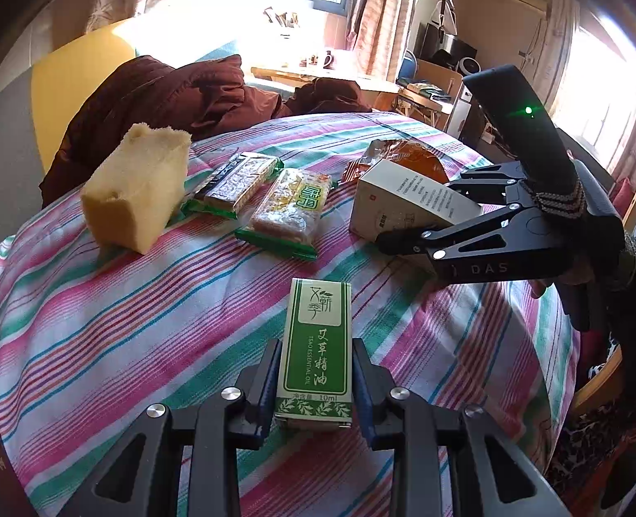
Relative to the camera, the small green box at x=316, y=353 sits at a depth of 10.1 centimetres.
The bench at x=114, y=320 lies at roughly 12.2 centimetres from the camera.
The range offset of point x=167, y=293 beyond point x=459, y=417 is 8.1 centimetres.
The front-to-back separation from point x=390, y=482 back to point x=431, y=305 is 8.1 centimetres.
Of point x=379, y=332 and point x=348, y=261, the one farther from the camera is point x=348, y=261.
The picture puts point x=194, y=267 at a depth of 16.1 centimetres.
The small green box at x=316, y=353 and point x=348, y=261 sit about 9.4 centimetres from each other.
